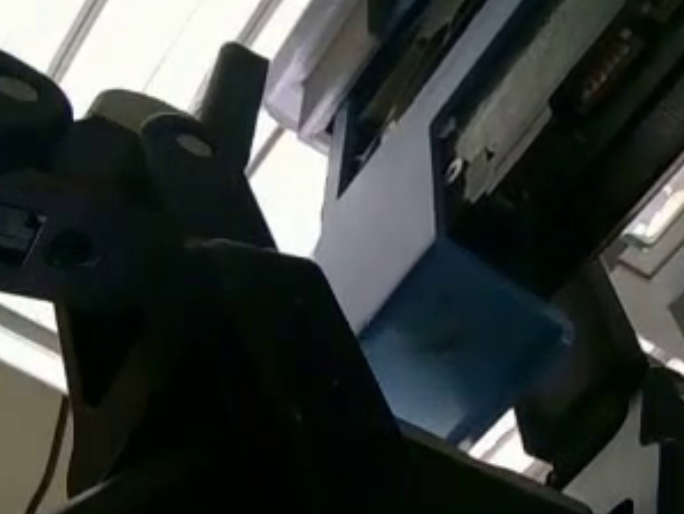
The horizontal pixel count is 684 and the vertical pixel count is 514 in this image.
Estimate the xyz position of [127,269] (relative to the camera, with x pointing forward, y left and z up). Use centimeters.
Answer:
(10.4, 2.4, -0.1)

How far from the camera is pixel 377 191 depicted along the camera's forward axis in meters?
0.141

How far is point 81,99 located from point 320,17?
76 mm

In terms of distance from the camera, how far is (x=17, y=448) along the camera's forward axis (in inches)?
12.98

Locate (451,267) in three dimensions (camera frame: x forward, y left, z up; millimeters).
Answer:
(109, -13, -1)

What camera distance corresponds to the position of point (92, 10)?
24.9cm

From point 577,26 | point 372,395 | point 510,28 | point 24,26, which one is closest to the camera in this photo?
point 372,395

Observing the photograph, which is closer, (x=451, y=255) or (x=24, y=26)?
(x=451, y=255)

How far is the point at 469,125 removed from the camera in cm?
12.4

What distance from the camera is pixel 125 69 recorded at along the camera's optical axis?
0.848 feet

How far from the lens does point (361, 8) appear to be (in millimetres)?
225

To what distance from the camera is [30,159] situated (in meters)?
0.101

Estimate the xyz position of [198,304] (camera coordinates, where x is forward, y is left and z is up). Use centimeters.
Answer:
(9.1, 1.4, -0.5)

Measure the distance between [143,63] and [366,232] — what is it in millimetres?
146

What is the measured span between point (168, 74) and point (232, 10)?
0.089 ft

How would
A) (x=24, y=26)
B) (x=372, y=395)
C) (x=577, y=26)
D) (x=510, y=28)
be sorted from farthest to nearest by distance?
(x=24, y=26), (x=510, y=28), (x=577, y=26), (x=372, y=395)

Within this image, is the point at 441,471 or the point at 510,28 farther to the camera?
the point at 510,28

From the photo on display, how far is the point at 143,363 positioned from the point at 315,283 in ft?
0.065

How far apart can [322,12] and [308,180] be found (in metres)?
0.055

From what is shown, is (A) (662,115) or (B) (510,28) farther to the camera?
(B) (510,28)

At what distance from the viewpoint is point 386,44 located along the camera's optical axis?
210 mm

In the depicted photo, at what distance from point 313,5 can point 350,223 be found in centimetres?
11.7

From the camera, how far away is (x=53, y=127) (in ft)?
0.338
